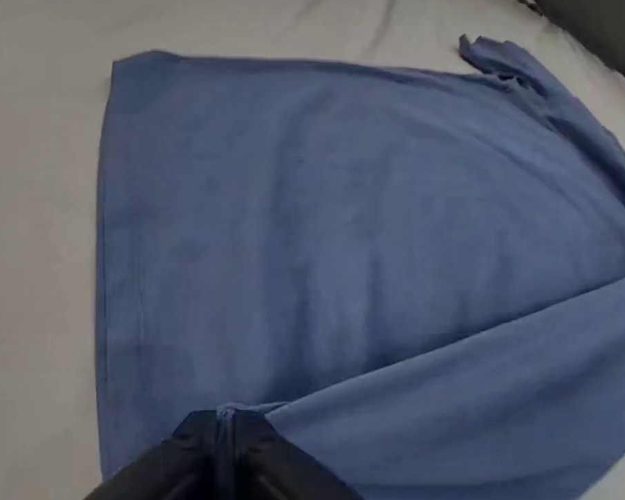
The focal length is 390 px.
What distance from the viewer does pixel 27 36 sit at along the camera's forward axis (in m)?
0.329

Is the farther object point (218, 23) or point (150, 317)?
point (218, 23)

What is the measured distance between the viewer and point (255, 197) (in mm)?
245

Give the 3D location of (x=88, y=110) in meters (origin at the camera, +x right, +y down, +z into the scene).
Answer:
(-0.176, -0.115, 0.265)

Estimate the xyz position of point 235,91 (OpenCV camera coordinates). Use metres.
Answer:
(-0.062, -0.137, 0.313)

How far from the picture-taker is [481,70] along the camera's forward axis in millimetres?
469

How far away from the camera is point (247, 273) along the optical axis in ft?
0.689

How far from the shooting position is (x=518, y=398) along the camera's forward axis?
0.630ft

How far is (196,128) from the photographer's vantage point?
0.275 m

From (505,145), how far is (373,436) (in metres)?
0.317

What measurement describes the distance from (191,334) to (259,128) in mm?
173

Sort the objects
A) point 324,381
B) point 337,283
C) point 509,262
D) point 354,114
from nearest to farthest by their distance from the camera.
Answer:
point 324,381, point 337,283, point 509,262, point 354,114

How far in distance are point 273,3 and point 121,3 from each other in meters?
0.207

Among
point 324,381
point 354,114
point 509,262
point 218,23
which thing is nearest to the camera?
point 324,381

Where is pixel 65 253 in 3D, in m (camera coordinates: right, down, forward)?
(-0.138, 0.002, 0.189)

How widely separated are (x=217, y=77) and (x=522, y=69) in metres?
0.395

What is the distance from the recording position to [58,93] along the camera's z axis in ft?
0.891

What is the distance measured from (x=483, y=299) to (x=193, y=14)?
17.22 inches

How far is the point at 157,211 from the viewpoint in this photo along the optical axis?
0.723 ft

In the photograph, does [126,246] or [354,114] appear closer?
[126,246]

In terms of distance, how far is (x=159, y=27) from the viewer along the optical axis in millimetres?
373

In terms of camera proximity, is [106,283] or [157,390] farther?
[106,283]

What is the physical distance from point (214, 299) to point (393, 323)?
98 mm
